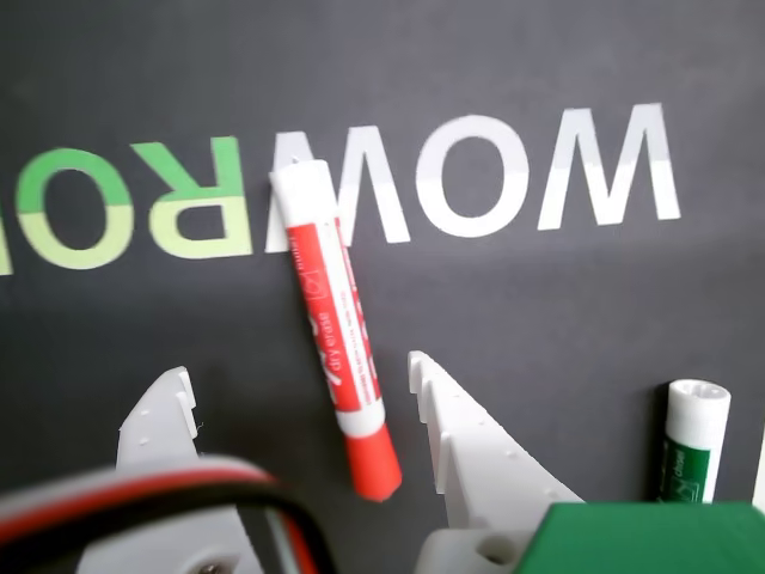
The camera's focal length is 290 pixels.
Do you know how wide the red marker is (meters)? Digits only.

0.018

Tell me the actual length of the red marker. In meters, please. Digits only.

0.126

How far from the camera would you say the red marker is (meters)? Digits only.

0.102

